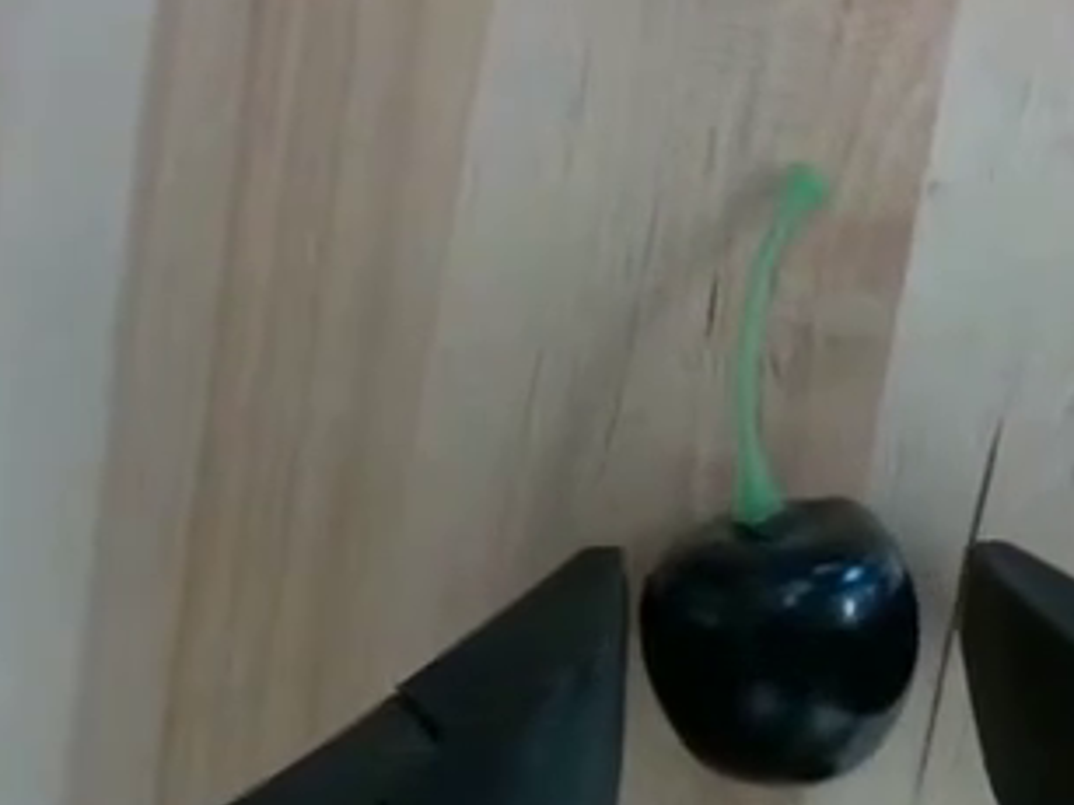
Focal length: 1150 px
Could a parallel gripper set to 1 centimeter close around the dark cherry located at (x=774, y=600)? no
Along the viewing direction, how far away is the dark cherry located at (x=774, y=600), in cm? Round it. ~9 centimeters
